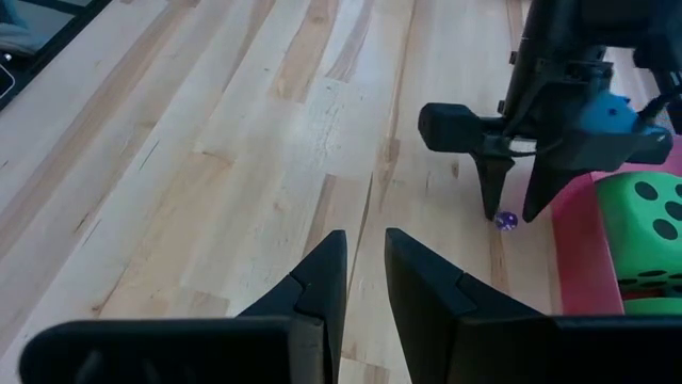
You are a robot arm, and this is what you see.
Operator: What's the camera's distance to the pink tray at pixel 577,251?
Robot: 285 millimetres.
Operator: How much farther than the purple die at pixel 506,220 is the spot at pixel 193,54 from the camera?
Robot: 72 millimetres.
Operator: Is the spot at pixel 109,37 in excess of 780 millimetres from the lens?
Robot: No.
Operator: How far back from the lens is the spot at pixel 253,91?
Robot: 381 millimetres.
